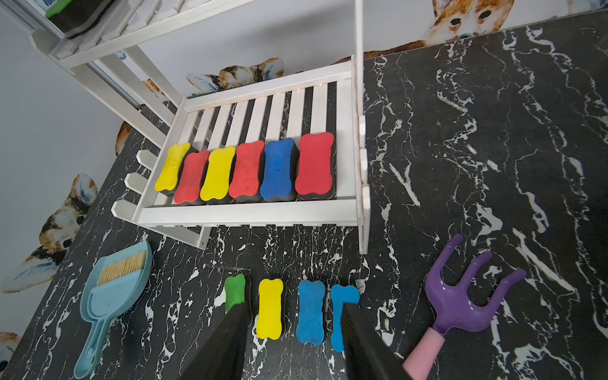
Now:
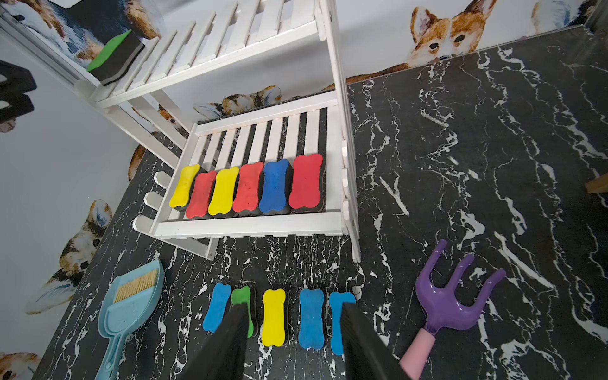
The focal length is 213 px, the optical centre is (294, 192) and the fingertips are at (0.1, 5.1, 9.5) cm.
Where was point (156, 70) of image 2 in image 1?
[134, 18]
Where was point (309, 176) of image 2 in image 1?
[318, 158]
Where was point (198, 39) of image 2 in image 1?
out of view
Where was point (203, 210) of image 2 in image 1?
[194, 194]
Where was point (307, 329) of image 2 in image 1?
[305, 323]
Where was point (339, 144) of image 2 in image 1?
[353, 121]
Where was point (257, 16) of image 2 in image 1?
out of view
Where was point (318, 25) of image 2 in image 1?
out of view
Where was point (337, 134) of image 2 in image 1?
[349, 111]
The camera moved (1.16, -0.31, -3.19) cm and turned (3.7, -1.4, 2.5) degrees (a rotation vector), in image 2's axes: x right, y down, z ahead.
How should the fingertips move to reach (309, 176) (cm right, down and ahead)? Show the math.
Same point in image 1: (318, 158)
Lens distortion: small
Corrected for the turn = (318, 158) rotated by (-3.7, 1.4, -2.5) degrees = (322, 171)
Parallax in x = 322 - 309 = 13 px
Pixels from centre = 322 - 294 = 28 px
Depth = (focal length * move right - pixels from centre * move ahead) / parallax = (213 * 1.16 - 28 * (-3.19)) / 13 = (247.08 - (-89.32)) / 13 = 336.4 / 13 = 25.9 cm
Right of the camera = (x - centre x) * depth / focal length = (309 - 294) * 25.9 / 213 = 1.8 cm
Down from the camera = (y - centre y) * depth / focal length = (176 - 192) * 25.9 / 213 = -1.9 cm
Offset = (right, down, depth) - fingertips = (1.8, -1.9, 25.9) - (0.1, 5.1, 9.5) = (1.7, -7.0, 16.4) cm
Between the fingers? no
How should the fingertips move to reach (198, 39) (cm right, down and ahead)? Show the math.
Same point in image 1: out of view, so can't triangulate
Estimated depth: about 22.8 cm
Right of the camera: about -10.3 cm
Down from the camera: about -15.3 cm
Offset = (right, down, depth) - fingertips = (-10.3, -15.3, 22.8) - (0.1, 5.1, 9.5) = (-10.4, -20.4, 13.3) cm
Between the fingers? no
